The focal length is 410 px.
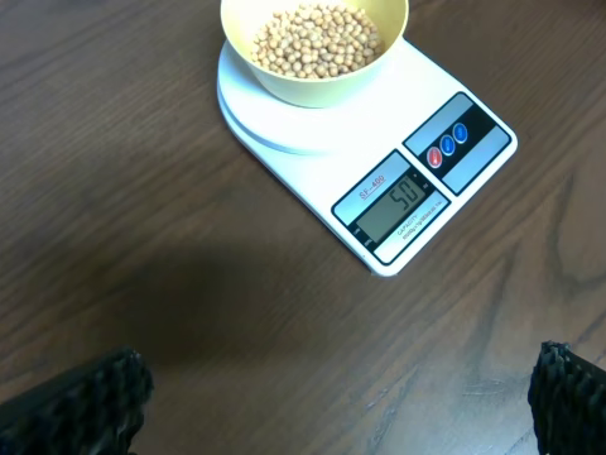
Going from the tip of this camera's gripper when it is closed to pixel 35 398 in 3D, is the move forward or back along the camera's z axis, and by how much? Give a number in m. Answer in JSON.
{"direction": "back", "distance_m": 0.026}

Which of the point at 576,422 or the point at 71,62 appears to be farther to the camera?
the point at 71,62

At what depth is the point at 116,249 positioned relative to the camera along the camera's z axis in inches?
11.82

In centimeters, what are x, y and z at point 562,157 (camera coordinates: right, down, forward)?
(20.2, -5.5, 30.0)

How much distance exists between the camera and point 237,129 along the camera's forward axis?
0.986ft

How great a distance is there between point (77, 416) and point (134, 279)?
0.23m

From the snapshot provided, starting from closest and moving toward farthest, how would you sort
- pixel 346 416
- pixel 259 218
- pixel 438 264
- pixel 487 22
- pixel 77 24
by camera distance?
pixel 346 416 < pixel 438 264 < pixel 259 218 < pixel 487 22 < pixel 77 24

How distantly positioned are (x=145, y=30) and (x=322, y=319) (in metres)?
0.29

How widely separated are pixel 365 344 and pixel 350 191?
0.10 m

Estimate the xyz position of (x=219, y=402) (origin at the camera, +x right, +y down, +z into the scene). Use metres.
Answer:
(-0.051, 0.109, 0.260)

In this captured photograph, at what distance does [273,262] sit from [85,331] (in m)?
0.13

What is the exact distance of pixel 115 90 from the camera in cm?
34.9

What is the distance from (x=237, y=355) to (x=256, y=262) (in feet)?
0.20

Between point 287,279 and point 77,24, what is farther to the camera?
point 77,24

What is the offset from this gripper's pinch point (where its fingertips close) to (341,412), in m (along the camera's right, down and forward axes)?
(0.015, 0.081, 0.157)

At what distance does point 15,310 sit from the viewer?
29.0cm

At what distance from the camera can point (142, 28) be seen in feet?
1.22

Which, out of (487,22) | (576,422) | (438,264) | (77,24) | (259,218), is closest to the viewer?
(576,422)

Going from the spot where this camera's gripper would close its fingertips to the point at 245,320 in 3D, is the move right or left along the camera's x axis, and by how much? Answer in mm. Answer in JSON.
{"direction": "left", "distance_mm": 46}

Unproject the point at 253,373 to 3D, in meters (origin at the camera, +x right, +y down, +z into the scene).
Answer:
(-0.031, 0.093, 0.264)

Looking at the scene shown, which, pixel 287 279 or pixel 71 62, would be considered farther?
pixel 71 62

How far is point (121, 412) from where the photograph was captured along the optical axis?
89 mm

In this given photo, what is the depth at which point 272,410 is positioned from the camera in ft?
0.84

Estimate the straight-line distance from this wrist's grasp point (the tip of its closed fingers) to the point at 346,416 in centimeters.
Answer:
17.7

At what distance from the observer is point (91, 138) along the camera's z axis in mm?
334

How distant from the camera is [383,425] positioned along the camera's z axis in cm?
24.7

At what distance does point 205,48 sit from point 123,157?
4.61 inches
